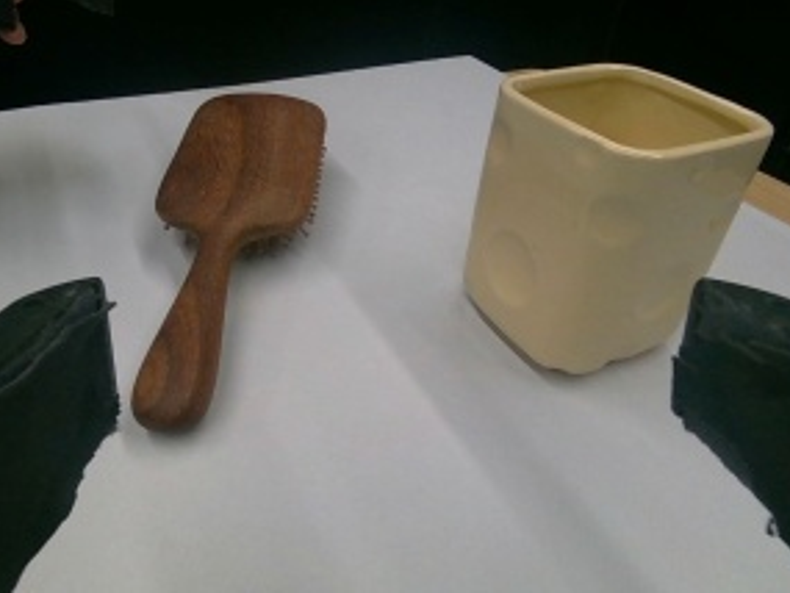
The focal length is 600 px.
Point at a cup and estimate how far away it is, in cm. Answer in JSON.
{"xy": [602, 220], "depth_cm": 21.2}
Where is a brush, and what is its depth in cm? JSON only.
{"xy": [234, 189], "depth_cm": 30.6}
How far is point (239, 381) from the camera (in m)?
0.257
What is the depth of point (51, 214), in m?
0.354
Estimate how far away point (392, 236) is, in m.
0.348
